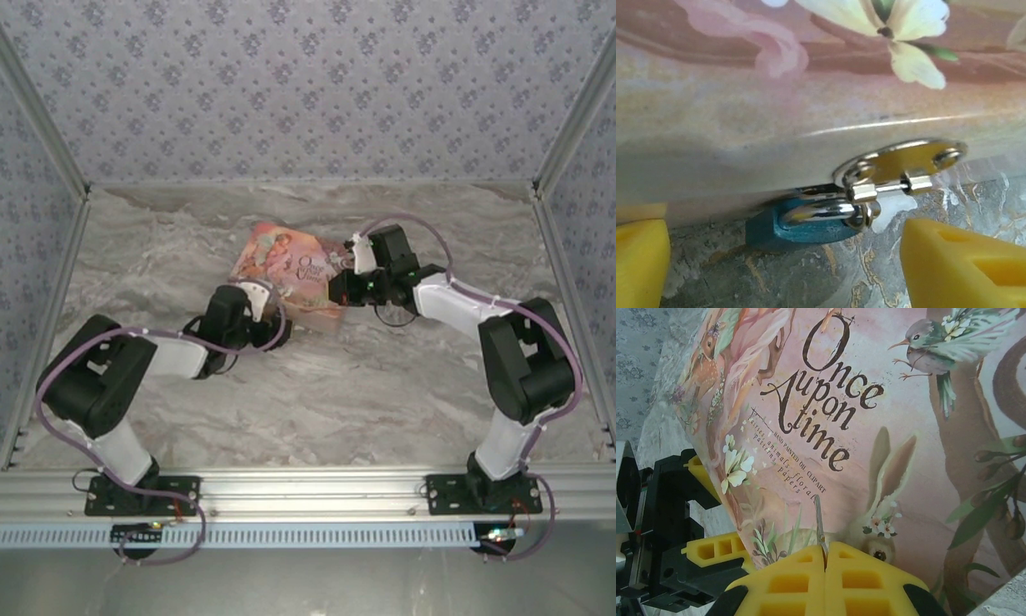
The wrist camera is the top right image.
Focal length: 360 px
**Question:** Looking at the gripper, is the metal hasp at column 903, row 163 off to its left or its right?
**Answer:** right

